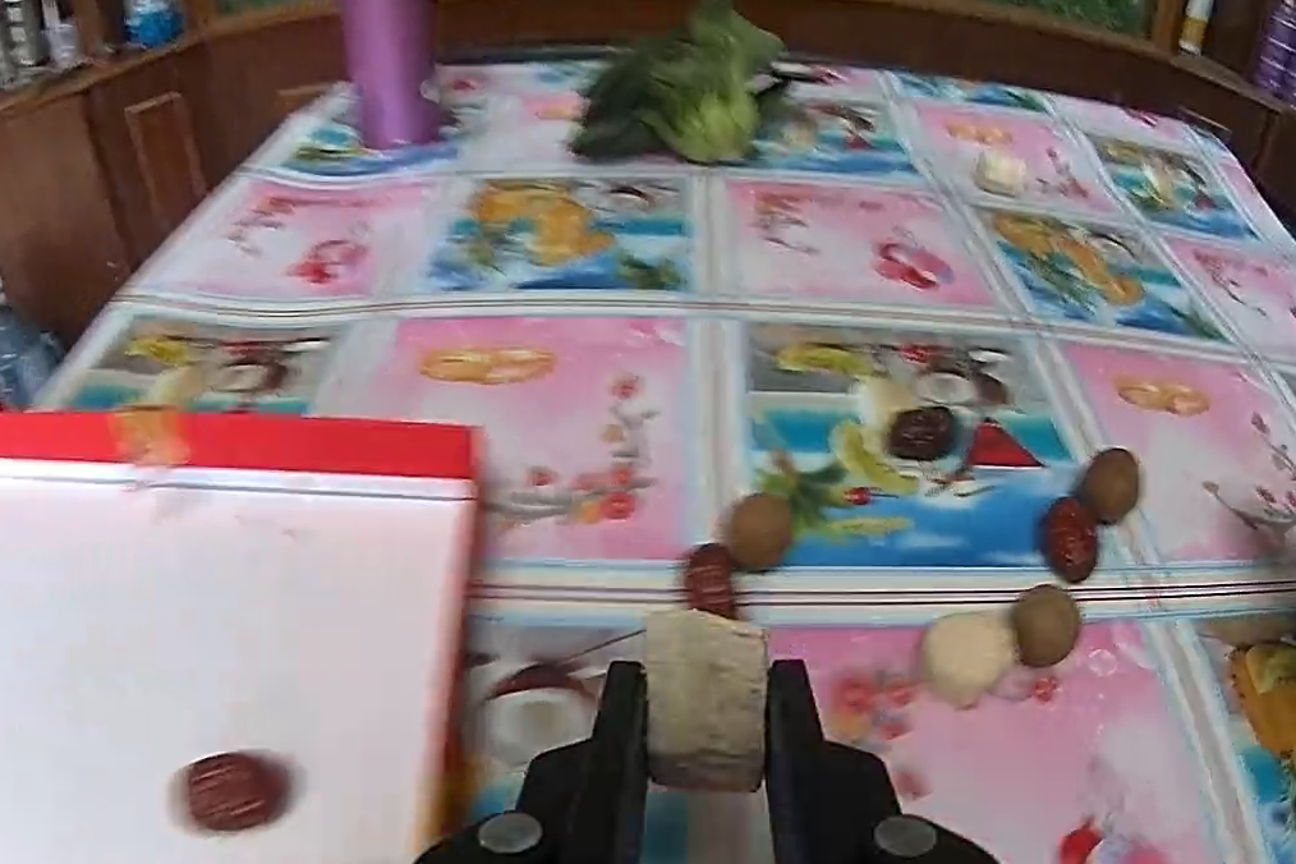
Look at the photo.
(1) Given the red date, is the pale beige fruit chunk left or right of it in the image?
Solution: Right
(2) Getting the green leafy vegetable to the red date means moving it which way on screen, right or left?
Solution: Left
(3) What 3D move in camera directions (left/right, up/down, forward/back) takes the red box located at (454, 467) to the position of the red date located at (237, 793)? I need it in centimetres.
Solution: Left: 3.2 cm, down: 7.7 cm, back: 8.4 cm
(4) Fingers open to 3 cm. Is the pale beige fruit chunk narrow enough for them? Yes or no?
Solution: Yes
